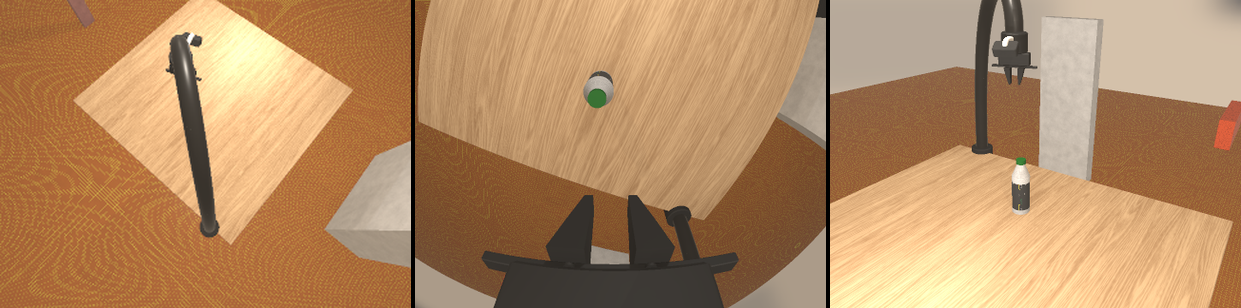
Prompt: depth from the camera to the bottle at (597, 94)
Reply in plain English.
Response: The camera depth at the bottle at (597, 94) is 12.3 in.

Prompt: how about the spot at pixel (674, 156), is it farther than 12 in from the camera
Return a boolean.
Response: True

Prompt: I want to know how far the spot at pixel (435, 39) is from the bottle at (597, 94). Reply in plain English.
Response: The distance from the spot at pixel (435, 39) to the bottle at (597, 94) is 21.2 in.

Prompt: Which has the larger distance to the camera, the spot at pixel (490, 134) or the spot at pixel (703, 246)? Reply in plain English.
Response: From the camera's viewpoint, the farther of the spot at pixel (490, 134) and the spot at pixel (703, 246) is the spot at pixel (703, 246).

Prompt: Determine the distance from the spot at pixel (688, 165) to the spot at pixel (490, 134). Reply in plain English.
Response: In the real scene, the spot at pixel (688, 165) and the spot at pixel (490, 134) are separated by 23.2 in, point to point.

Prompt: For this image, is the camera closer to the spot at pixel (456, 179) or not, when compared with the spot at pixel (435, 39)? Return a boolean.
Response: False

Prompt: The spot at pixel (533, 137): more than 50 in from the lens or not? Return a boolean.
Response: False

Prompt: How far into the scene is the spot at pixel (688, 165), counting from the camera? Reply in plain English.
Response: From where the picture was taken, the spot at pixel (688, 165) is about 23.5 in away.

